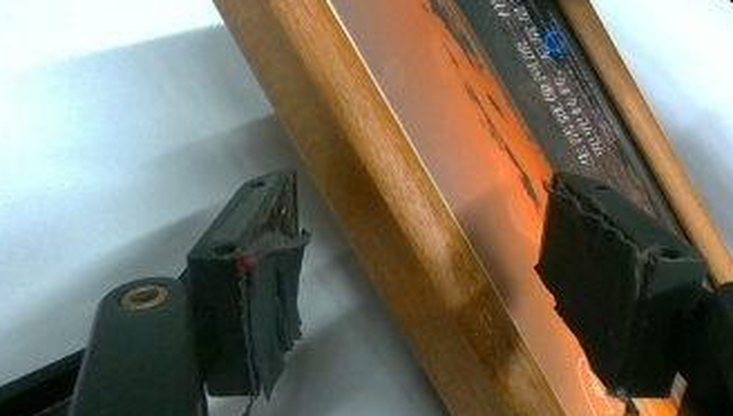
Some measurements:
Depth of point (419,104) from the viewer?

4.2 inches

Find which of point (474,325) and point (340,372) lies farther from the camera.

point (340,372)

point (215,101) further than 13 inches from cam

no

What depth does the camera see point (392,79) at?

4.1 inches

I want to know how far point (340,372) is from point (640,282).

3.0 inches

how far apart point (474,325) and point (215,101)

4.1 inches

does point (65,347) exceed 1.8 inches in distance from the camera

yes

How far into the scene is point (640,282), counting from the camera?

2.7 inches

